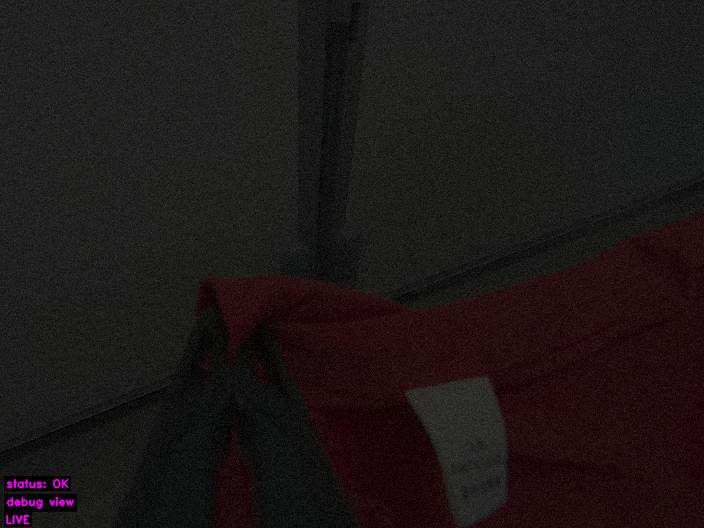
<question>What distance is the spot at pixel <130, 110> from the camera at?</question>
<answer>~355mm</answer>
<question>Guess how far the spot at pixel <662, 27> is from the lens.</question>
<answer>~639mm</answer>
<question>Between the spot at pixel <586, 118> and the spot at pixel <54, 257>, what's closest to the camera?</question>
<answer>the spot at pixel <54, 257></answer>
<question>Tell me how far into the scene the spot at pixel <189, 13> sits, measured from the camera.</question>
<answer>~339mm</answer>
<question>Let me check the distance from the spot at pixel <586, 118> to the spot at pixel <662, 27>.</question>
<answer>~123mm</answer>
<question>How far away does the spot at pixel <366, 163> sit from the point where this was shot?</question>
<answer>~531mm</answer>
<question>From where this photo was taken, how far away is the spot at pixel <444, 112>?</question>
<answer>~542mm</answer>
